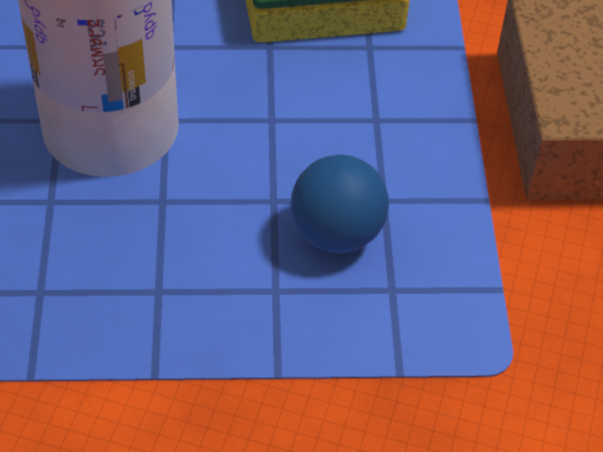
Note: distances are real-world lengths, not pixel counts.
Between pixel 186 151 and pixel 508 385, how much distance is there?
0.17 meters

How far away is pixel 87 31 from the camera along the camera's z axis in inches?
19.36

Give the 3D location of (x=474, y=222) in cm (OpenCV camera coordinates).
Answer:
(7.3, -0.1, 54.8)

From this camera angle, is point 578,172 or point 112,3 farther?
point 578,172

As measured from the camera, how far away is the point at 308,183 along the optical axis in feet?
1.68

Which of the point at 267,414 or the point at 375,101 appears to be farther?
the point at 375,101

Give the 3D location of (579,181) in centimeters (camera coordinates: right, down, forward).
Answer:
(11.8, -1.9, 55.0)

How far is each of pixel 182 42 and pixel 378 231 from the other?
153 millimetres

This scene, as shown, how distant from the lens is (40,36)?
502mm

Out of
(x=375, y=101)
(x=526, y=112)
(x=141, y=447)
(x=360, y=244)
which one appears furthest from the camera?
(x=375, y=101)

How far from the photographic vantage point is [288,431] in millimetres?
484

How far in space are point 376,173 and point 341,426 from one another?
0.337 feet

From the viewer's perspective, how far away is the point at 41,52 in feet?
1.67

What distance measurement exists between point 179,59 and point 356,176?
0.442 ft

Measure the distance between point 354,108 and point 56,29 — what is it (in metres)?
0.15

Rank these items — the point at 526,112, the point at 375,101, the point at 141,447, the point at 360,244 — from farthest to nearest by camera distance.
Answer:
the point at 375,101
the point at 526,112
the point at 360,244
the point at 141,447

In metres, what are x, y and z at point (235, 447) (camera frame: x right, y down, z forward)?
(-0.025, 0.082, 0.480)

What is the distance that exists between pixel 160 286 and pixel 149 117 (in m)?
0.07

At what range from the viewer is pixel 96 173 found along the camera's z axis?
1.825 ft

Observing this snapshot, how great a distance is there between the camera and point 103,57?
50.3 centimetres

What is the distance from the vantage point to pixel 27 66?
598 millimetres

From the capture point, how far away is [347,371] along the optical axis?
1.641 feet
